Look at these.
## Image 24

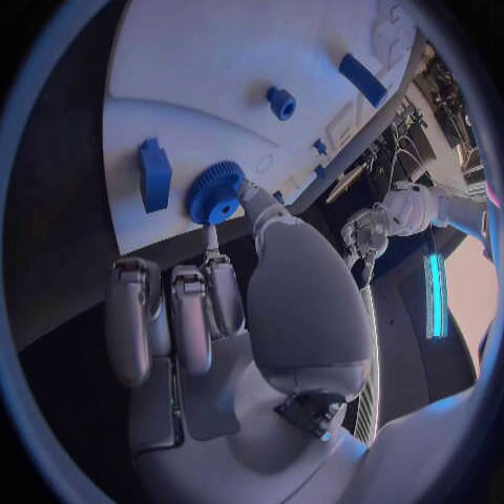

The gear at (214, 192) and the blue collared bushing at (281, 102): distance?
Straight line: 73 millimeters.
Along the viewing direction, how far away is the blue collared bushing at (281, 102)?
Approximately 63 millimeters.
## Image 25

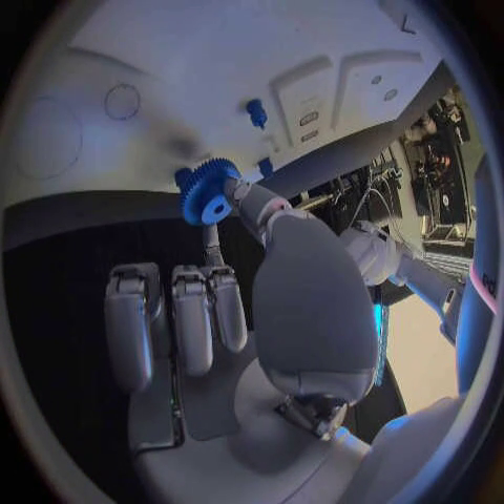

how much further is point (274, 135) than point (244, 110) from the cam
My estimate is 50 millimeters.
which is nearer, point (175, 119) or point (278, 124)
It looks like point (175, 119) is nearer.
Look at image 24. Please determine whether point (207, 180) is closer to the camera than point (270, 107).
No
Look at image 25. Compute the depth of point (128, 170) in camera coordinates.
Maybe 96 millimeters.
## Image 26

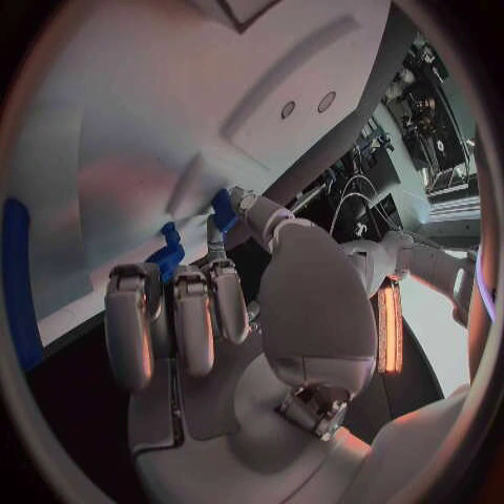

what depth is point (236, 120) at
Looks like 72 millimeters.
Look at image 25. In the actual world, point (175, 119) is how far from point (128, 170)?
About 60 millimeters apart.
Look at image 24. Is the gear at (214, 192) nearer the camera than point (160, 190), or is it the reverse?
Point (160, 190) is closer.
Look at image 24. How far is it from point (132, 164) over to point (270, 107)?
That's roughly 88 millimeters.
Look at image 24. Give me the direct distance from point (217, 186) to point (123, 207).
I'd say 75 millimeters.
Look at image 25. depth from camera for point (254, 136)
Roughly 145 millimeters from the viewpoint.
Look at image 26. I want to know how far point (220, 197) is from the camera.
Somewhere near 124 millimeters.
